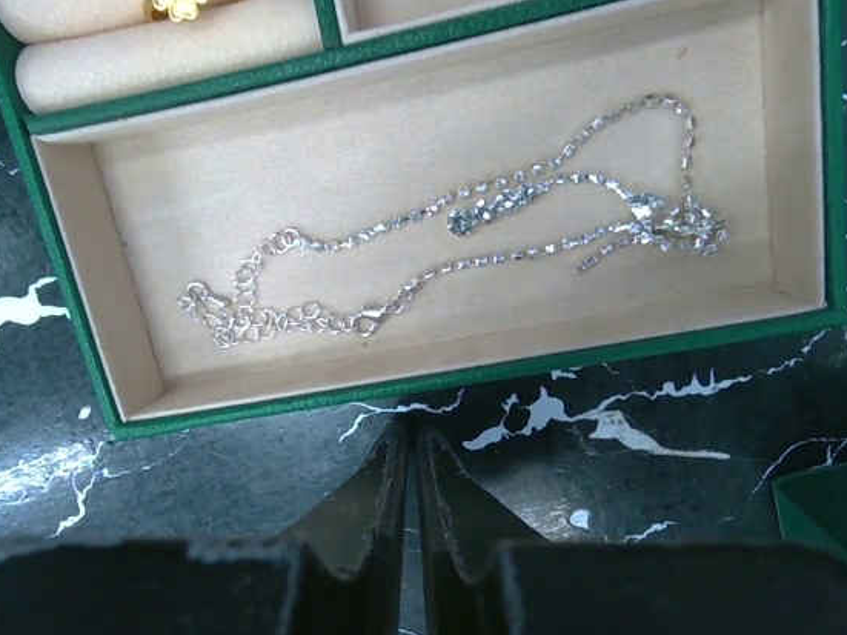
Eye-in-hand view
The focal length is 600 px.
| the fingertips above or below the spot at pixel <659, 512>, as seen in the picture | above |
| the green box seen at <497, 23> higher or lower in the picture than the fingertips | higher |
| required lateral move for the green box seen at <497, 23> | right |
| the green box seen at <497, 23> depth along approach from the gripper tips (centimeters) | 3.4 |
